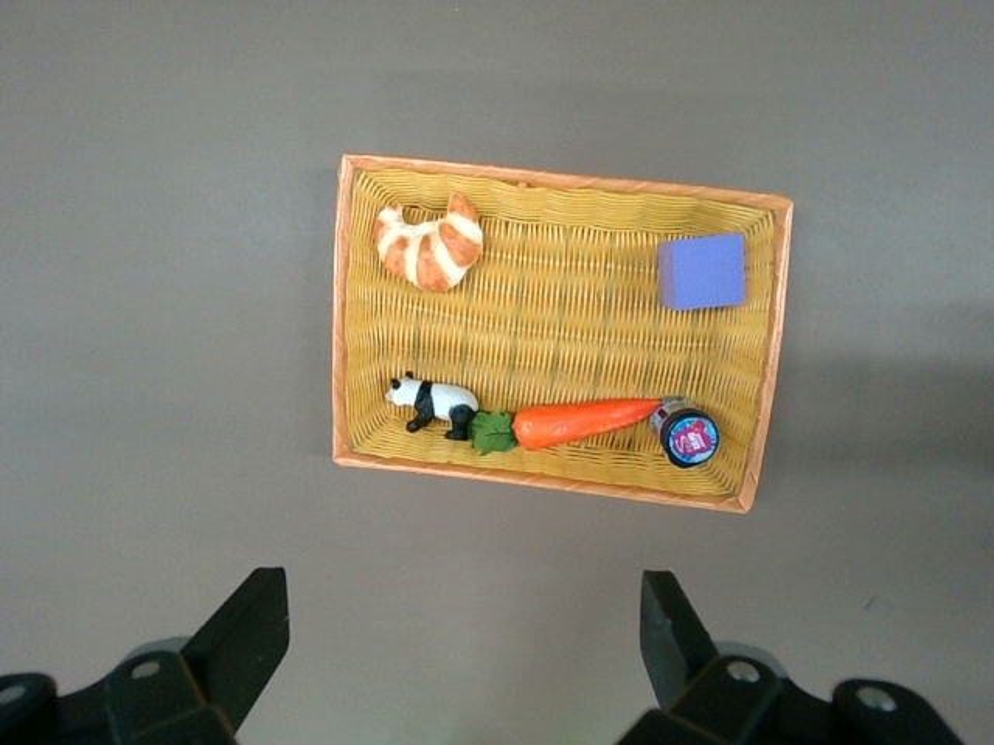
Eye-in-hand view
> What's the real length of the basket, longest dimension?
15.8 in.
> Tell me the width of the basket in the real world.
Around 11.1 in, I'd say.
> How far off is the basket from whoever took this picture?
The camera is 23.6 in from the basket.
